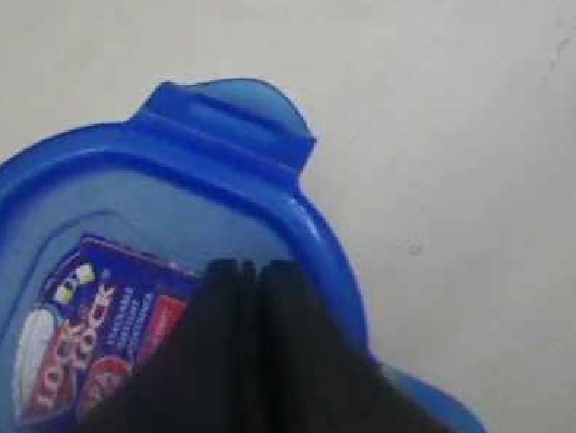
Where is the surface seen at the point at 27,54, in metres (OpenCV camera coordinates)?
(-0.119, -0.073, 0.320)

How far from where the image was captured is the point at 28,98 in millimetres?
319

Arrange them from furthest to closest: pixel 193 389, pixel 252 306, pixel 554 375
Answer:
pixel 554 375, pixel 252 306, pixel 193 389

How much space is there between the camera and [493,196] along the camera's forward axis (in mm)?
296

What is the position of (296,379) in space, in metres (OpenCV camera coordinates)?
(0.001, 0.018, 0.081)

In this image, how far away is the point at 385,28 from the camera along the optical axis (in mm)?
304

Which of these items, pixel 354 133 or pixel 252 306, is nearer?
pixel 252 306

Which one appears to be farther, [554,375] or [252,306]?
[554,375]

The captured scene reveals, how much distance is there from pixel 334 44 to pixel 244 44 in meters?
0.039

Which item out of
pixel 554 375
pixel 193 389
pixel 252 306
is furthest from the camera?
pixel 554 375

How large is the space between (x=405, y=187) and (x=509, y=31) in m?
0.079

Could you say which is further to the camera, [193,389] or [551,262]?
[551,262]

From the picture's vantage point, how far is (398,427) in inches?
2.82

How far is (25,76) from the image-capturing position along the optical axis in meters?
0.320

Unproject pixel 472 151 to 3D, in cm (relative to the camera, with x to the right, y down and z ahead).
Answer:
(7.6, -2.7, 29.8)

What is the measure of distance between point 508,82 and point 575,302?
3.59 inches

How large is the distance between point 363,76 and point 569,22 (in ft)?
0.284

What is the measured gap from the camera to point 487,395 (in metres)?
0.292

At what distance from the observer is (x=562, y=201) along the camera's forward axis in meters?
0.294

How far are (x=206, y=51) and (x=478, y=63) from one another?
11.6cm

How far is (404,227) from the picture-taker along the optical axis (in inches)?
11.78

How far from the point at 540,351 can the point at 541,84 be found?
107 mm

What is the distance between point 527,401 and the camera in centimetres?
29.1
